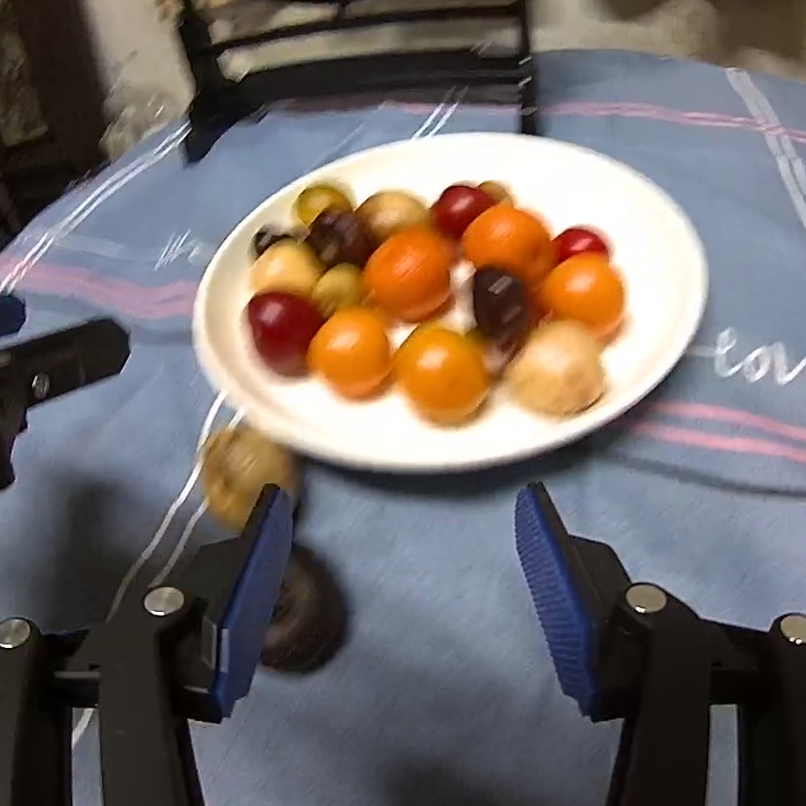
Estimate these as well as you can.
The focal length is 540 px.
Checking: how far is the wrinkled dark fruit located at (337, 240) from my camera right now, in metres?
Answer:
I'd estimate 0.271 metres.
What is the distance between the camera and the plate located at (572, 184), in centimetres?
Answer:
About 31.0 centimetres from the camera.
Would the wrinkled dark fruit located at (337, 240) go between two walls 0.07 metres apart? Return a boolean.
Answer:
True
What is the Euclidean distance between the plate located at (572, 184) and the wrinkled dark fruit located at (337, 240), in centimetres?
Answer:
Somewhere around 15.0 centimetres.
